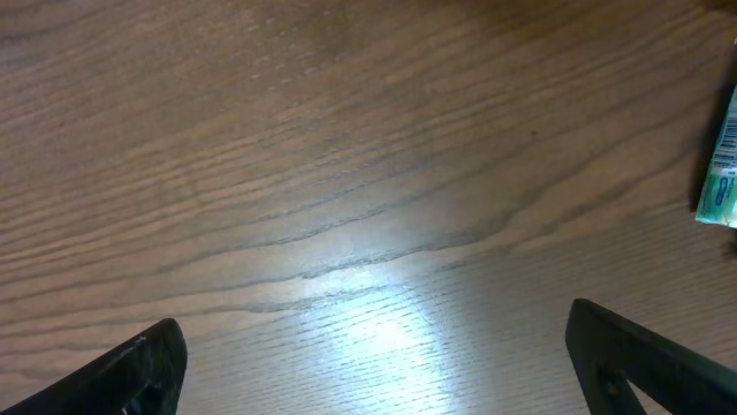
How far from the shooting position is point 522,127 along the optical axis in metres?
0.201

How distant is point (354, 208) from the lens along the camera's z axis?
8.62 inches

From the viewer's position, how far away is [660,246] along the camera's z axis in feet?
0.705

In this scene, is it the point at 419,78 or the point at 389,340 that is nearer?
the point at 419,78

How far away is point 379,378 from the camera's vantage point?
0.250 meters

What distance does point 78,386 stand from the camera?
6.4cm

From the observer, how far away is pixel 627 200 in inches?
8.22

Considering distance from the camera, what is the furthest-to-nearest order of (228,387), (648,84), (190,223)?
(228,387) → (190,223) → (648,84)

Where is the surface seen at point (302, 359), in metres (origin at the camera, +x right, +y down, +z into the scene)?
(-0.042, 0.103, 0.250)

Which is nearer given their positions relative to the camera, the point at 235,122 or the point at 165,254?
the point at 235,122

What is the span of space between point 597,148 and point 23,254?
35.5cm

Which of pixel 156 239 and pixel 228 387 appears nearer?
pixel 156 239

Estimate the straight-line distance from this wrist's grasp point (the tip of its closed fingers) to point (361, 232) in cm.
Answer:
12.9

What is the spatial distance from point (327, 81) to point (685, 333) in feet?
0.867

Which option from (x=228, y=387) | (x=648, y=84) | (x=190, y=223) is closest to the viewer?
(x=648, y=84)

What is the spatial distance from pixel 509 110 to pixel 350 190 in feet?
0.318

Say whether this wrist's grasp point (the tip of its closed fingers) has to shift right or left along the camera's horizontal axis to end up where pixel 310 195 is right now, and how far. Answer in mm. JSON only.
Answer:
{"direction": "left", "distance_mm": 32}

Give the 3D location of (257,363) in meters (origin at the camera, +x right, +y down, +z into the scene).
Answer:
(-0.073, 0.107, 0.253)

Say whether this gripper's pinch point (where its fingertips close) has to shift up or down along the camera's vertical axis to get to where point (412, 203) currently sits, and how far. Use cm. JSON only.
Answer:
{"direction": "up", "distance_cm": 3.6}

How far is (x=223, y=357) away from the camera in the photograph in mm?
253

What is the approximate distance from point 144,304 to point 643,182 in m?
0.313

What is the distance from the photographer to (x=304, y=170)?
0.214 meters

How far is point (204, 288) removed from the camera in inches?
9.42

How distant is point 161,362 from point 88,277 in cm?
20.5

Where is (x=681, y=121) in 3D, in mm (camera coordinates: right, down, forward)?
(167, -45, 196)

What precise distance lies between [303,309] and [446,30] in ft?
0.598

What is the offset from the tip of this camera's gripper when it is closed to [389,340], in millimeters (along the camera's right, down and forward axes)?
(16, 52, 147)
